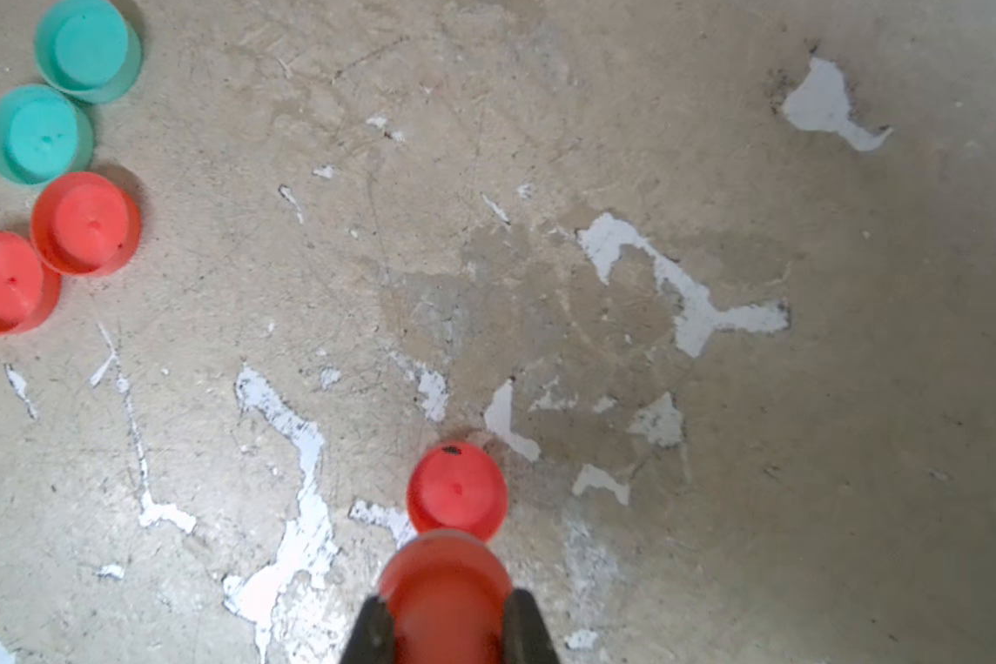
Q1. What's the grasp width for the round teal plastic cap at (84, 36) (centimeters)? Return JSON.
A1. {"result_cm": 2.7}

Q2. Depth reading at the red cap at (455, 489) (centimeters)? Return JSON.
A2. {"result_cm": 15.8}

